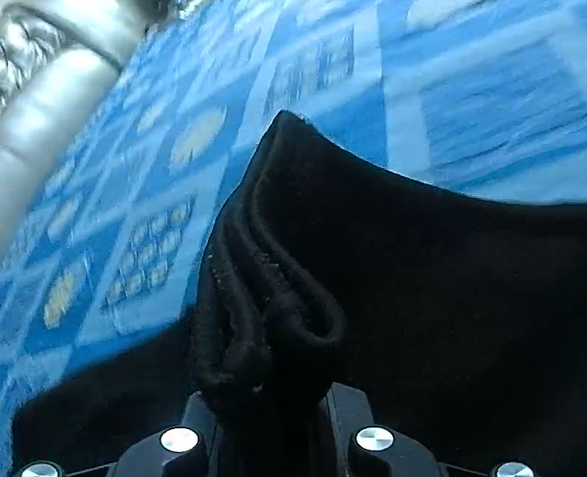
Q: Which is further off, point (24, 11) or point (453, 69)?
A: point (24, 11)
Q: How far back from the lens is point (9, 270)? A rough figure will do.
A: 105 cm
Q: Estimate depth: point (29, 298). A rough figure will do.
A: 83 cm
Q: So which is further, point (159, 94) or point (80, 421)?
A: point (159, 94)
Q: Depth reading at point (128, 141)? A rough figure will do.
A: 103 cm
Q: Estimate the real-world distance between point (453, 69) and point (29, 298). A rough figure will do.
A: 87 cm
